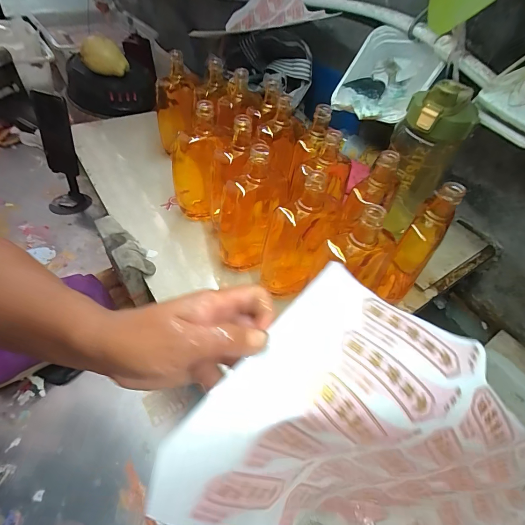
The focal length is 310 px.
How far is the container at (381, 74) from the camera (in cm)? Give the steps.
Opposite edges: (412, 40), (362, 120)
Physical size: about 17.4 cm
Apparent size = sqrt((412 - 362)^2 + (120 - 40)^2) = 94 px
Distance from the camera = focal length * physical size / apparent size = 310 * 17.4 / 94 = 57.4 cm
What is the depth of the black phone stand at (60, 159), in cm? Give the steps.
Opposite edges: (51, 94), (72, 214)
Physical size: about 26.7 cm
Apparent size = sqrt((72 - 51)^2 + (214 - 94)^2) = 122 px
Distance from the camera = focal length * physical size / apparent size = 310 * 26.7 / 122 = 67.8 cm
